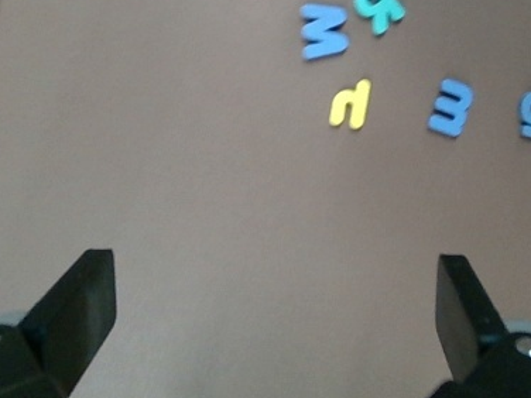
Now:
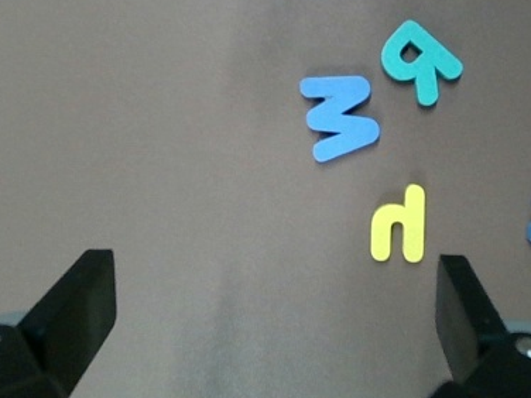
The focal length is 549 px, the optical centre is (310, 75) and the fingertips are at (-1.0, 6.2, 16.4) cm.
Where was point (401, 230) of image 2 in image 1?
[351, 107]
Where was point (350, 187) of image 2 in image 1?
[323, 77]
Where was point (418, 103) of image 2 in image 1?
[373, 32]
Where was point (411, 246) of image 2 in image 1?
[356, 118]
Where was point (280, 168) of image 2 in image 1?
[279, 60]
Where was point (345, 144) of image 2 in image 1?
[324, 49]
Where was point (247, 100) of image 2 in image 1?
[264, 14]
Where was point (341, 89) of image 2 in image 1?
[326, 15]
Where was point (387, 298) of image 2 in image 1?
[335, 151]
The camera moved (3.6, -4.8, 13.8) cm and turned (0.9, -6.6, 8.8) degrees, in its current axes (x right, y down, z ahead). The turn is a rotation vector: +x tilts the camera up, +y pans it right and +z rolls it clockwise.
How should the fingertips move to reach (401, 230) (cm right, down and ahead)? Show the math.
In image 1: (351, 107)
Lens distortion: small
Without the rotation = (351, 107) rotated by (-0.9, 6.6, -8.8) degrees = (420, 105)
Shift in y = 105 - 230 = -125 px
Pixels from centre = 105 - 75 = 30 px
Depth = (focal length * move down - pixels from centre * move ahead) / shift = (549 * (-4.8) - 30 * 13.8) / (-125) = (-2635.2 - 414) / (-125) = -3049.2 / (-125) = 24.4 cm
Right of the camera = (x - centre x) * depth / focal length = (401 - 310) * 24.4 / 549 = 4.0 cm
Down from the camera = (y - centre y) * depth / focal length = (230 - 75) * 24.4 / 549 = 6.9 cm
Offset = (right, down, depth) - fingertips = (4.0, 6.9, 24.4) - (-1.0, 6.2, 16.4) = (5.0, 0.7, 8.0) cm
Between the fingers? no
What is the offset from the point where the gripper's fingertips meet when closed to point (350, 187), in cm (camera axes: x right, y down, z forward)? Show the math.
In image 1: (323, 77)
Lens distortion: small
Without the rotation = (323, 77) rotated by (-0.9, 6.6, -8.8) degrees = (387, 79)
Shift in y = 79 - 187 = -108 px
Pixels from centre = 79 - 75 = 4 px
Depth = (focal length * move down - pixels from centre * move ahead) / shift = (549 * (-4.8) - 4 * 13.8) / (-108) = (-2635.2 - 55.2) / (-108) = -2690.4 / (-108) = 24.9 cm
Right of the camera = (x - centre x) * depth / focal length = (350 - 310) * 24.9 / 549 = 1.8 cm
Down from the camera = (y - centre y) * depth / focal length = (187 - 75) * 24.9 / 549 = 5.1 cm
Offset = (right, down, depth) - fingertips = (1.8, 5.1, 24.9) - (-1.0, 6.2, 16.4) = (2.8, -1.1, 8.5) cm
Between the fingers? no
